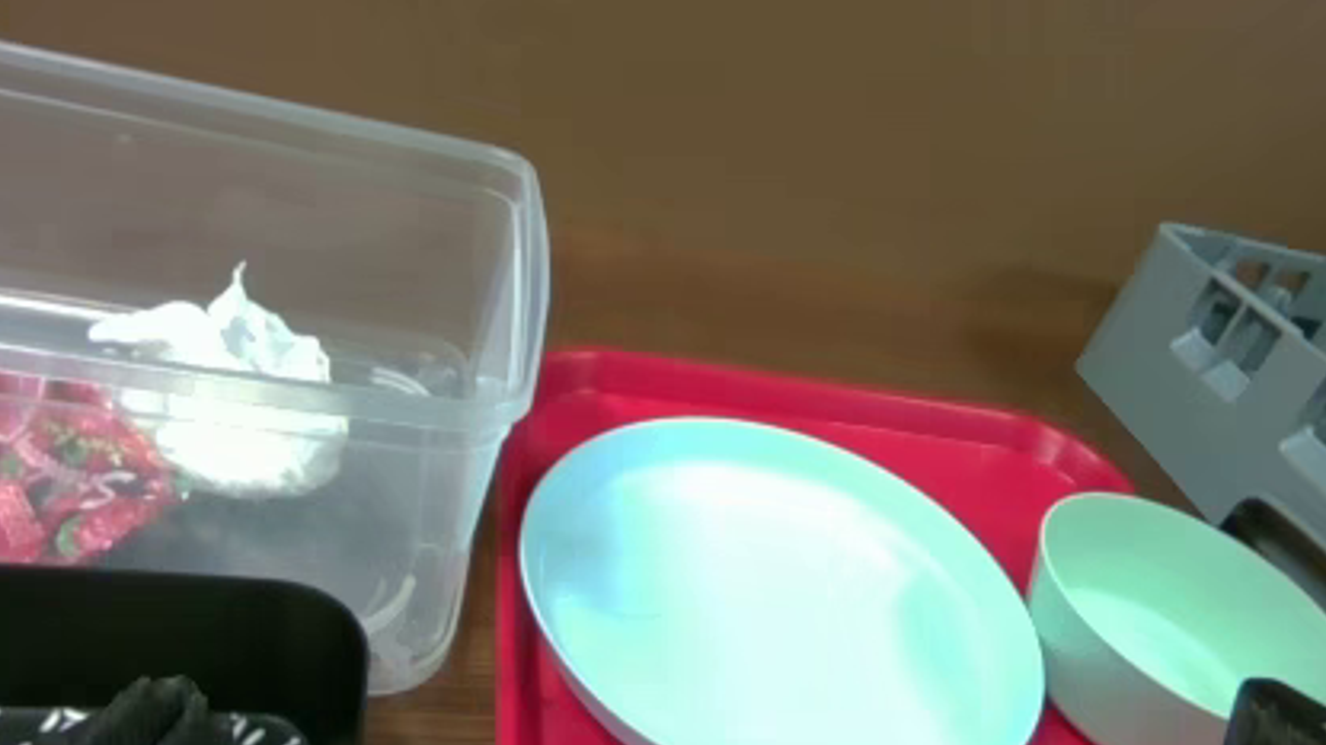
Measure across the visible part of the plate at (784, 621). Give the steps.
Real size: about 17.6 cm
Edges: (535, 613), (1027, 613)
Apparent size = 1027 - 535 = 492 px
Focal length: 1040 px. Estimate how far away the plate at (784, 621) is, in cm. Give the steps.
Distance from the camera = focal length * real size / apparent size = 1040 * 17.6 / 492 = 37.2 cm
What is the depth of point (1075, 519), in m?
0.398
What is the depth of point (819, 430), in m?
0.489
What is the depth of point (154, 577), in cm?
25.4
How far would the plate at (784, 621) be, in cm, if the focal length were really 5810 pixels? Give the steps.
Distance from the camera = focal length * real size / apparent size = 5810 * 17.6 / 492 = 207.8 cm
